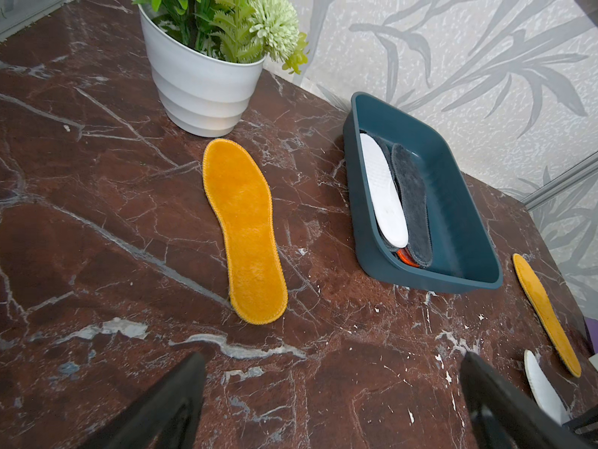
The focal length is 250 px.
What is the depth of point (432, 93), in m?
0.577
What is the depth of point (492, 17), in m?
0.472
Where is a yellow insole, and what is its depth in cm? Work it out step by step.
Pixel: (245, 229)
Edges: (225, 139), (268, 323)
Span in pixels = √((268 − 225)² + (323 − 139)²) = 189 px
Actual span ≈ 23.8 cm
Distance from the camera = focal length × actual span ÷ span in pixels = 250 × 23.8 ÷ 189 = 31.5 cm
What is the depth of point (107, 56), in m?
0.335
